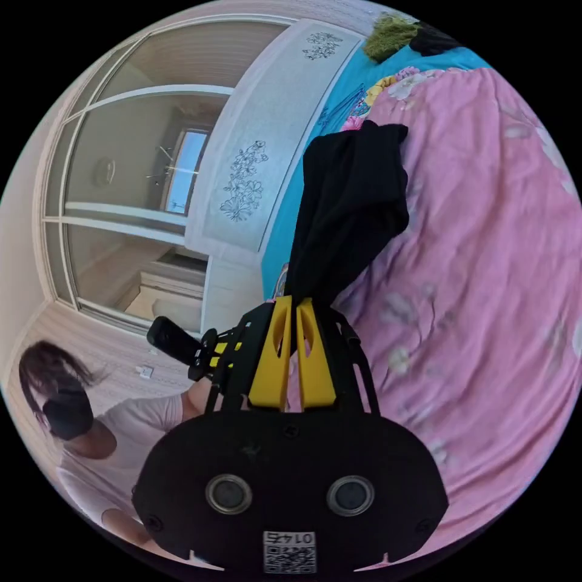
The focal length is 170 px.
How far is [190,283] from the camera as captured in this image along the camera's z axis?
7.722ft

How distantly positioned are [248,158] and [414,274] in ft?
2.934

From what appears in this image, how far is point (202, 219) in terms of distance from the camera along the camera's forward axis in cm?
80.0

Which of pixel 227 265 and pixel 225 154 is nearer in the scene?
pixel 225 154

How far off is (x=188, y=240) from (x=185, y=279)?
1917mm

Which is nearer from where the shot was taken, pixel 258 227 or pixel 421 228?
pixel 421 228

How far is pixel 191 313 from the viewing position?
7.849 feet

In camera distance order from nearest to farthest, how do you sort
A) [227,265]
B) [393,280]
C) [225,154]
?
1. [393,280]
2. [225,154]
3. [227,265]

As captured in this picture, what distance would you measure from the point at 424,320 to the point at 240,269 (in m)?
1.127

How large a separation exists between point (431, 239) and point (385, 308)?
0.093 meters

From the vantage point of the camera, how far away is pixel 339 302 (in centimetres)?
26.9

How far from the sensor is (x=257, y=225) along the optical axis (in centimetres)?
84.2

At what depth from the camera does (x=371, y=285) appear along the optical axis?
0.212 metres

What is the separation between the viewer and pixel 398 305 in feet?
0.550

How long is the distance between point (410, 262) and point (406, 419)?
0.545 ft

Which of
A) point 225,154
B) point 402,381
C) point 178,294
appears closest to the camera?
point 402,381

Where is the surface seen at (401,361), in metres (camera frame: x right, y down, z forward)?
(0.111, 0.064, 0.147)

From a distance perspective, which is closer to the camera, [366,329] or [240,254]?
[366,329]

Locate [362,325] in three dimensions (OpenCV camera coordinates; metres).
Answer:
(0.092, 0.036, 0.212)

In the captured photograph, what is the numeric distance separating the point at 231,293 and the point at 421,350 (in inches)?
48.81

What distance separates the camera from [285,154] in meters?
0.658

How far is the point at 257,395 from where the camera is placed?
0.197ft

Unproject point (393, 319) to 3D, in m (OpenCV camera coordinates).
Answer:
(0.111, 0.024, 0.170)
